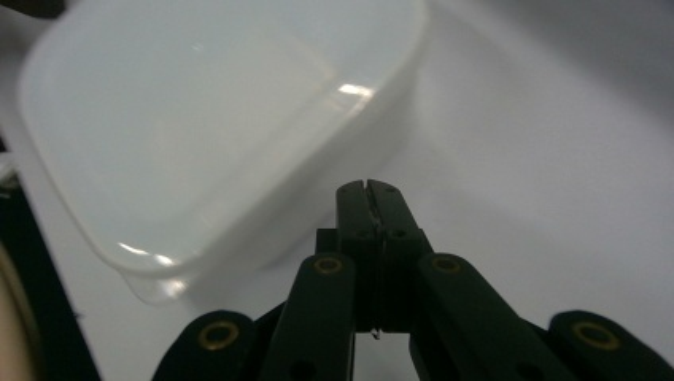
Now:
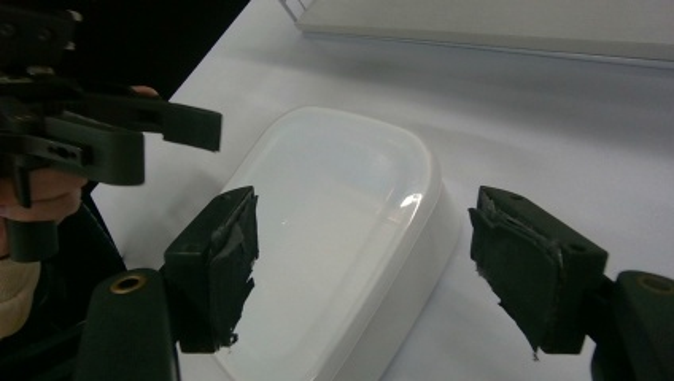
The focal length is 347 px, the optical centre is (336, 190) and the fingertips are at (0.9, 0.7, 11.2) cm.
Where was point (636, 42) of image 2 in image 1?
out of view
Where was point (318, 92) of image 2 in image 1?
out of view
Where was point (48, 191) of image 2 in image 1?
out of view
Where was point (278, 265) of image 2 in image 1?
[175, 102]
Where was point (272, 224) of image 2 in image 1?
[178, 45]
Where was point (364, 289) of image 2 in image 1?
[281, 170]
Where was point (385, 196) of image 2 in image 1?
[339, 62]
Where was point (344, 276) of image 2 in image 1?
[260, 145]
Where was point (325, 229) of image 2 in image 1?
[248, 77]
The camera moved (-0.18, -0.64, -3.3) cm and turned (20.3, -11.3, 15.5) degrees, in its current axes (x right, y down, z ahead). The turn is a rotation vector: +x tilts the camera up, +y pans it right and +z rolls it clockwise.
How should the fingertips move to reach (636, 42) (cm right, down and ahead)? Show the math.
In image 1: out of view, so can't triangulate
Depth by eye ≈ 16.4 cm
Right of the camera ≈ 14.3 cm
Down from the camera ≈ -7.1 cm
From the fingertips = (right, down, depth) - fingertips = (14.3, -7.1, 16.4) - (0.9, 0.7, 11.2) = (13.4, -7.8, 5.2) cm
Between the fingers? no
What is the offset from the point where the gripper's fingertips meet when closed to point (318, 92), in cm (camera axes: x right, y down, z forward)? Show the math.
In image 1: out of view, so can't triangulate
Depth by eye ≈ 30.1 cm
Right of the camera = (x - centre x) * depth / focal length = (318 - 336) * 30.1 / 347 = -1.6 cm
Down from the camera = (y - centre y) * depth / focal length = (92 - 190) * 30.1 / 347 = -8.5 cm
From the fingertips = (right, down, depth) - fingertips = (-1.6, -8.5, 30.1) - (0.9, 0.7, 11.2) = (-2.5, -9.2, 18.9) cm
Between the fingers? no
